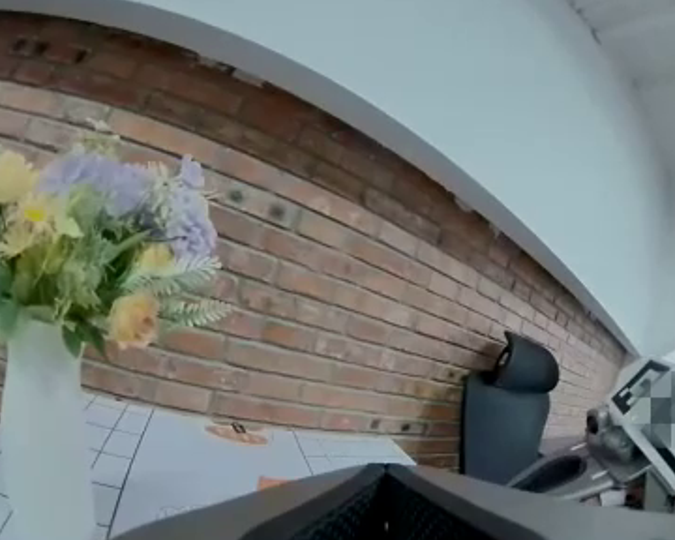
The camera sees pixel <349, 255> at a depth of 64.0 cm.
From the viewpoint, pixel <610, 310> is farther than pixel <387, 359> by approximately 26.2 cm.
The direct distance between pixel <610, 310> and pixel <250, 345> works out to 147.0 cm.
